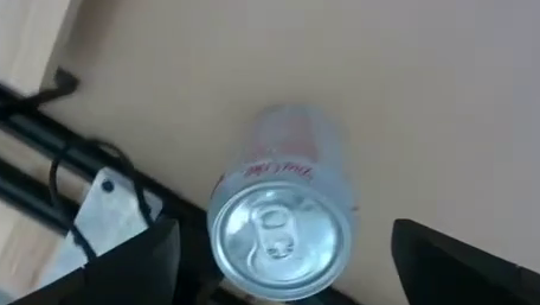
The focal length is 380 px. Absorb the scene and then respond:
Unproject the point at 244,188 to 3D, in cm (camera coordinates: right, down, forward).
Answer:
(-0.9, 1.3, 13.4)

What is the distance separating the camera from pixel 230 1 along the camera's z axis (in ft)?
0.798

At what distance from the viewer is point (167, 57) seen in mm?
256

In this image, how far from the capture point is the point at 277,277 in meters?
0.142

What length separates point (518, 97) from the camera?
9.72 inches

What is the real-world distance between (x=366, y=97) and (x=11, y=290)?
302mm

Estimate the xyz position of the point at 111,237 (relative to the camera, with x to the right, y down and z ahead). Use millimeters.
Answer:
(-112, 60, 262)

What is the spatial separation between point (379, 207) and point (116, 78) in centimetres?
20.6

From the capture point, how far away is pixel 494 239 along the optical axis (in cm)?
27.6

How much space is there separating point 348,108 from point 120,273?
0.210 m

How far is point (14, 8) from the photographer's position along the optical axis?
0.647 ft

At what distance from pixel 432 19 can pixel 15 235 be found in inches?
12.61

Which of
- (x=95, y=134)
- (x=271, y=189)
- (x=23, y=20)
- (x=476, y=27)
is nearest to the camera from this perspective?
(x=271, y=189)

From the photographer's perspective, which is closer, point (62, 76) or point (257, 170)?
point (257, 170)

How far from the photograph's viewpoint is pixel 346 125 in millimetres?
260

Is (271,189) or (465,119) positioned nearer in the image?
(271,189)

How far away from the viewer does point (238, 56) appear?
25.3cm

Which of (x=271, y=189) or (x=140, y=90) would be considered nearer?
(x=271, y=189)

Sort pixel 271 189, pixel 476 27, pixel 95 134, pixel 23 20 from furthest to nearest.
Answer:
pixel 95 134, pixel 476 27, pixel 23 20, pixel 271 189

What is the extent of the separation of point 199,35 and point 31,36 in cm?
9.7

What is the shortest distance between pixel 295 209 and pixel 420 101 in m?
0.155

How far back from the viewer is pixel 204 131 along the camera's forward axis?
269 millimetres

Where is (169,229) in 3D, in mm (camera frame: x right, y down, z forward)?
(-25, 20, 95)
